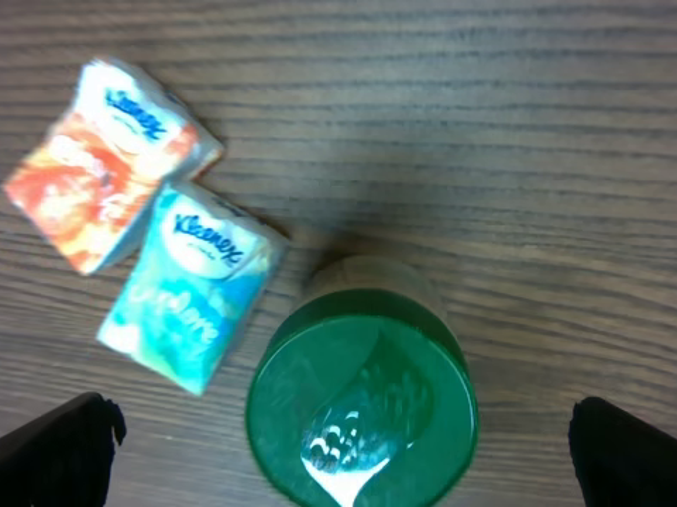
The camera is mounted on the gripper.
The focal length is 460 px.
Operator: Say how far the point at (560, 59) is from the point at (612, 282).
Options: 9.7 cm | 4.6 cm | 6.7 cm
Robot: 9.7 cm
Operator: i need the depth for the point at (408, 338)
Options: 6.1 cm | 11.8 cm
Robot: 11.8 cm
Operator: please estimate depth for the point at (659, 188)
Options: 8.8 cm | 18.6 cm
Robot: 18.6 cm
